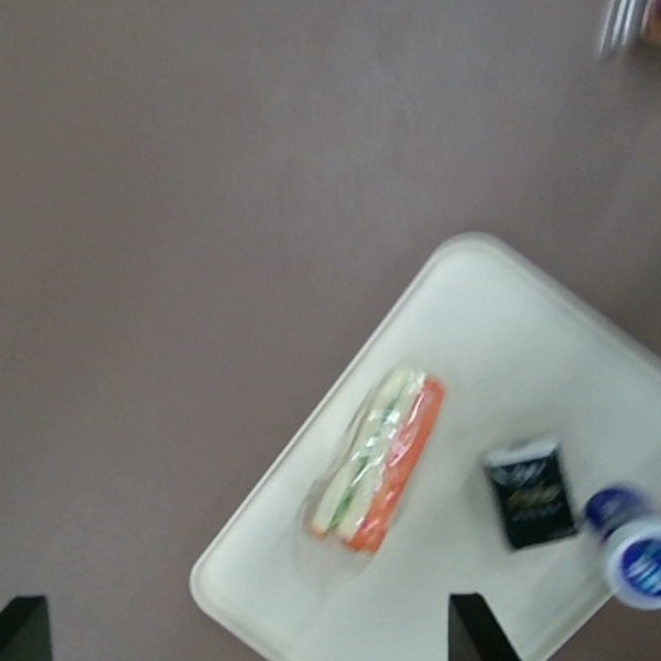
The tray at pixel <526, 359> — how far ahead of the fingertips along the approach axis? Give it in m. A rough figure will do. 0.35 meters
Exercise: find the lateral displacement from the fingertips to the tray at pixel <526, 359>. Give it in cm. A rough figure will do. 17 centimeters right
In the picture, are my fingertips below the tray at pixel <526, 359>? yes
